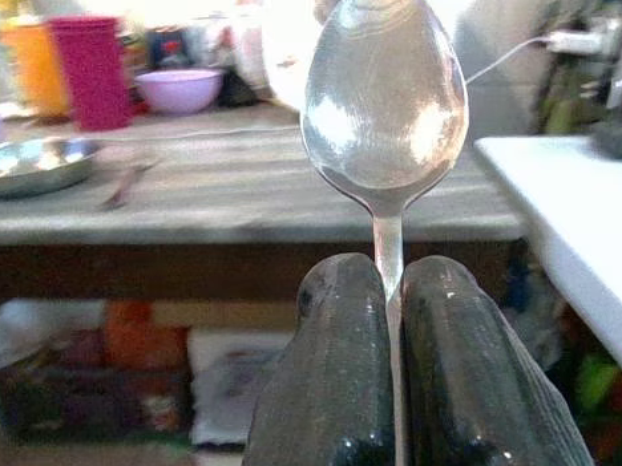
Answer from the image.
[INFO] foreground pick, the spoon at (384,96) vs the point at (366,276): the point at (366,276)
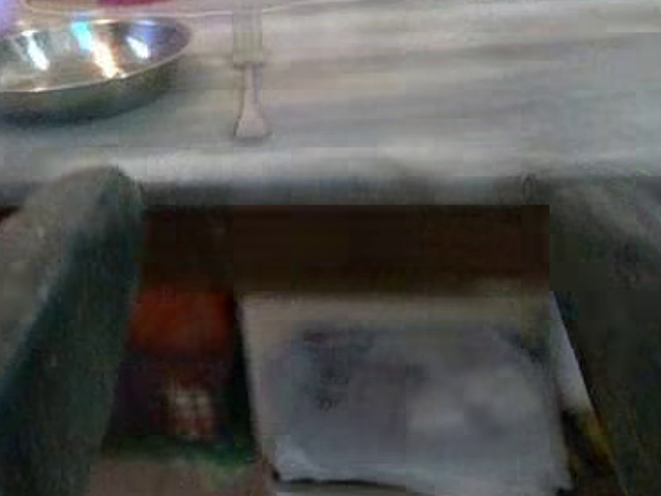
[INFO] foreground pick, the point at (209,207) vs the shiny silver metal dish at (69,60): the point at (209,207)
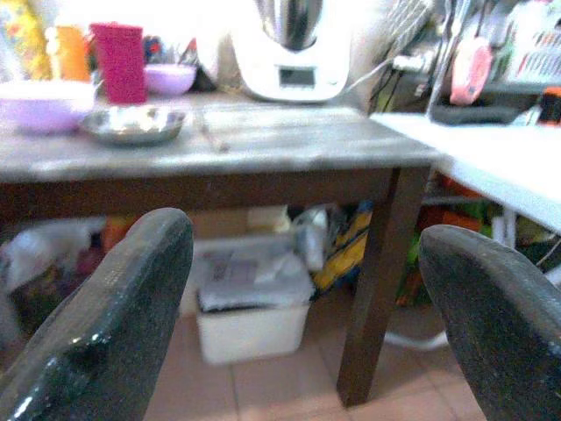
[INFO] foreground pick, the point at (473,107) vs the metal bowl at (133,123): the metal bowl at (133,123)
